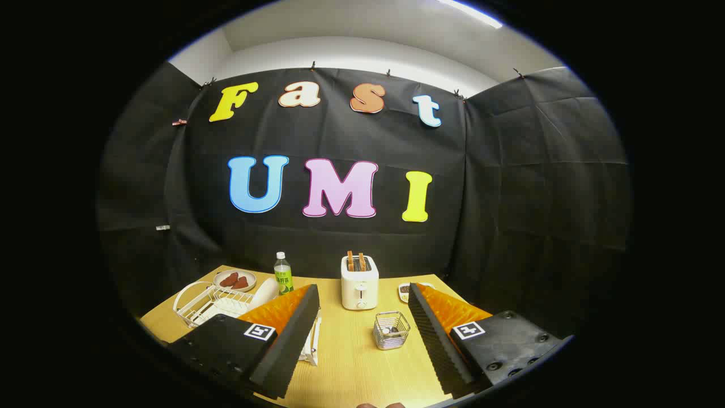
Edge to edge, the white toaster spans 11.8 centimeters.
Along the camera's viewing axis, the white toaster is 52.1 centimeters out.
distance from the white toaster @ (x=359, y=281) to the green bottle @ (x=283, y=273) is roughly 25.9 centimeters
